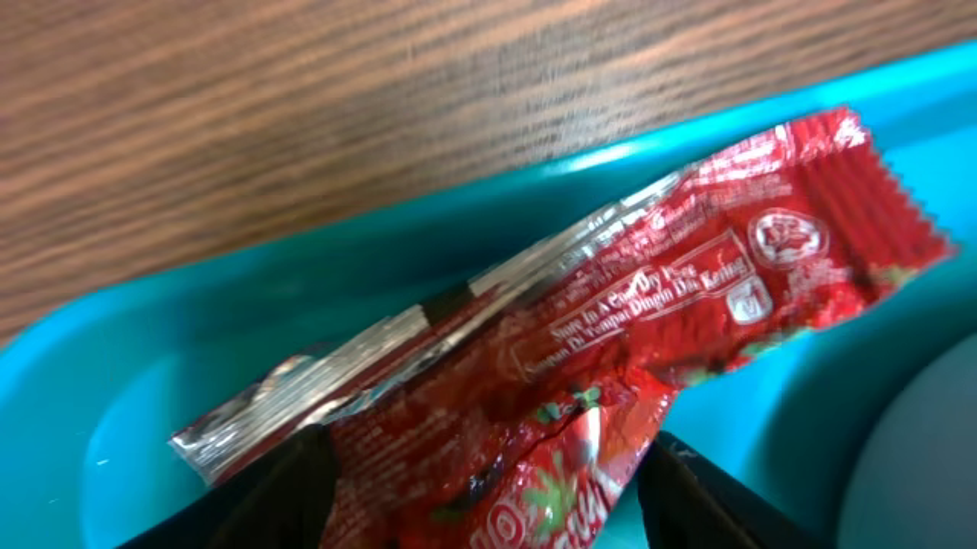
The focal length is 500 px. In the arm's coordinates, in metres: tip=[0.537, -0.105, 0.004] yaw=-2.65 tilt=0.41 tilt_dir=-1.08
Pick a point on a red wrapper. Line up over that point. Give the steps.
Red wrapper: pixel (612, 343)
Where the gripper would land: (485, 451)
Offset right in the picture: about 0.021 m
Offset up in the picture: about 0.023 m
Picture right, in the arm's axes = (cos(yaw), sin(yaw)) = (cos(-2.65), sin(-2.65)) = (-0.882, -0.472)
Picture up, in the arm's axes = (-sin(yaw), cos(yaw)) = (0.472, -0.882)
Move = offset right * picture right + offset up * picture up = 0.021 * (-0.882, -0.472) + 0.023 * (0.472, -0.882) = (-0.008, -0.030) m
Target = tip + move = (0.537, -0.105) + (-0.008, -0.030) = (0.529, -0.135) m
Distance to move = sqrt((-0.008)^2 + (-0.030)^2) = 0.031 m
Already lined up (within 0.02 m)? 0.031 >= 0.02, so no
